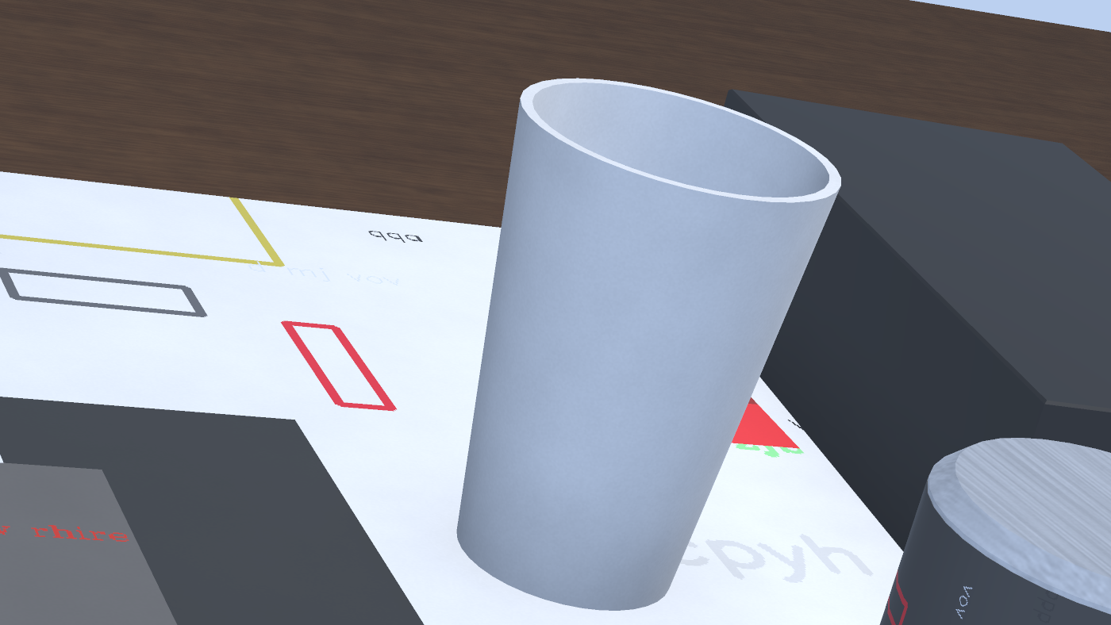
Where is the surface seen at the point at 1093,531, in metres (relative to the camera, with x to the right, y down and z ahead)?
(0.100, 0.041, 0.534)

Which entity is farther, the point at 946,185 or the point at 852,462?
the point at 946,185

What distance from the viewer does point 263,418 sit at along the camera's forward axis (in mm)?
765

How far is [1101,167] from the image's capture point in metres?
4.987

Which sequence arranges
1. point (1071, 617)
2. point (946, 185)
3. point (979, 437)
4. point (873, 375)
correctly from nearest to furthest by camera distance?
1. point (1071, 617)
2. point (979, 437)
3. point (873, 375)
4. point (946, 185)

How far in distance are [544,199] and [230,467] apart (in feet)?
0.390

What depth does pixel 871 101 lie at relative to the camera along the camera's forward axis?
197.47 inches

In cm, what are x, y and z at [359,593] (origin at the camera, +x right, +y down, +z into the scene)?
(-4.7, 6.7, 68.4)

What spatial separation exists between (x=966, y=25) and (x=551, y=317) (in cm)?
520.2

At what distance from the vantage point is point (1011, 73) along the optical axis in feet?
18.004

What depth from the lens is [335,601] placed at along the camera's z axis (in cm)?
67.7

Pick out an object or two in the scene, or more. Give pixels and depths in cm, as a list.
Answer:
- cup (627,330): 67.3 cm

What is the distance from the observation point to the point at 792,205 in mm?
667

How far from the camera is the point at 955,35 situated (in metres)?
5.673

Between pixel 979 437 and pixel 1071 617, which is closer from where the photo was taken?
pixel 1071 617

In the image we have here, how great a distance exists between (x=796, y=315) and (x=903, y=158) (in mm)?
75

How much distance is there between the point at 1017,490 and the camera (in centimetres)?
54.4

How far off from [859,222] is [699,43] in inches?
168.45
